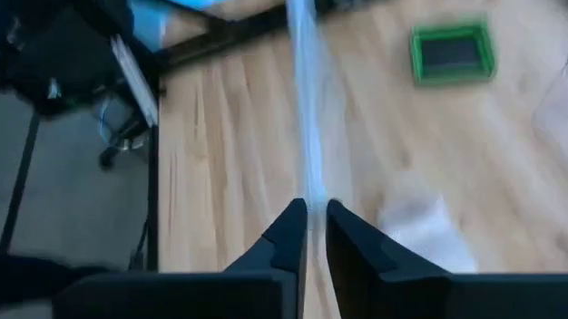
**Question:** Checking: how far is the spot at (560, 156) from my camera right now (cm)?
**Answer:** Approximately 36.9 centimeters.

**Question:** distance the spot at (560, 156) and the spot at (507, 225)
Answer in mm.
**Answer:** Approximately 120 millimeters.

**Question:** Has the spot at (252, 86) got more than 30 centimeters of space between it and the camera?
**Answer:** Yes.

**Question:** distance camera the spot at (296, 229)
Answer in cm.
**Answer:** Approximately 7.9 centimeters.

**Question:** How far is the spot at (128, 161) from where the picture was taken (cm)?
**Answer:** Approximately 152.6 centimeters.

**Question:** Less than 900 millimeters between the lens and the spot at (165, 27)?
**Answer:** Yes.

